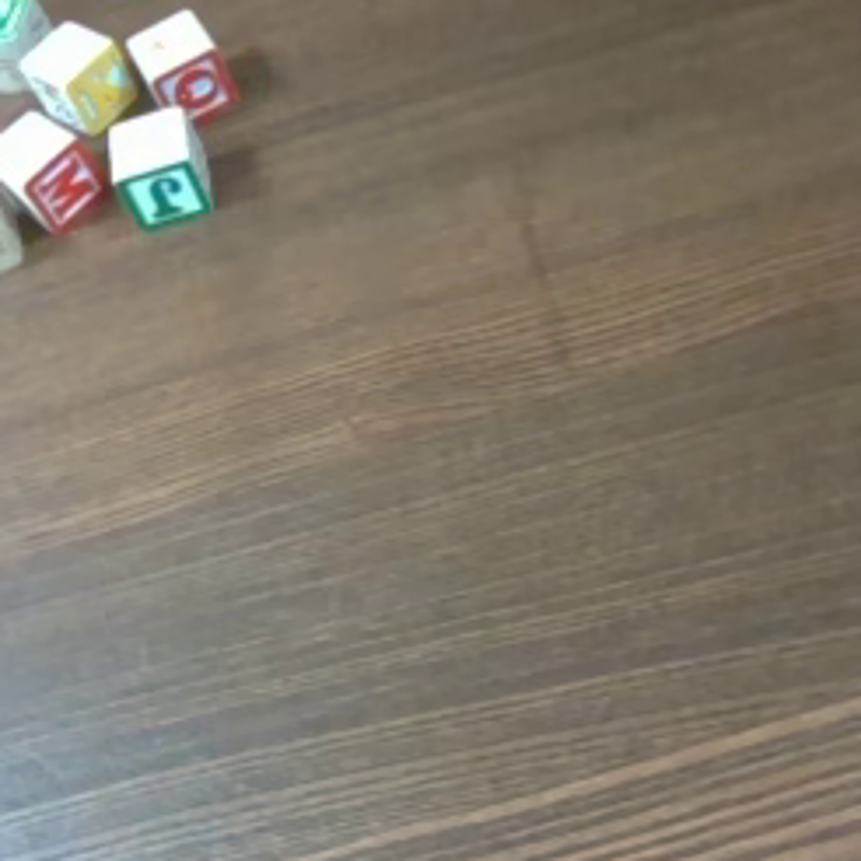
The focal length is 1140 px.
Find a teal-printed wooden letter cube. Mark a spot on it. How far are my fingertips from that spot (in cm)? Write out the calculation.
Where the fingertips would meet: at (428, 808), depth: about 9.5 cm
Teal-printed wooden letter cube: at (155, 152), depth: about 42.0 cm
Forward = object depth - fingertip depth = 42.0 - 9.5 = 32.5 cm
Right of the fingertips: about -10.2 cm
Down from the fingertips: about -12.3 cm
Distance = sqrt(forward^2 + right^2 + down^2) = sqrt(32.5^2 + (-10.2)^2 + (-12.3)^2) = 36.2 cm
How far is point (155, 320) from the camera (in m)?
0.415
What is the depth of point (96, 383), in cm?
40.5
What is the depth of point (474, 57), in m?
0.455
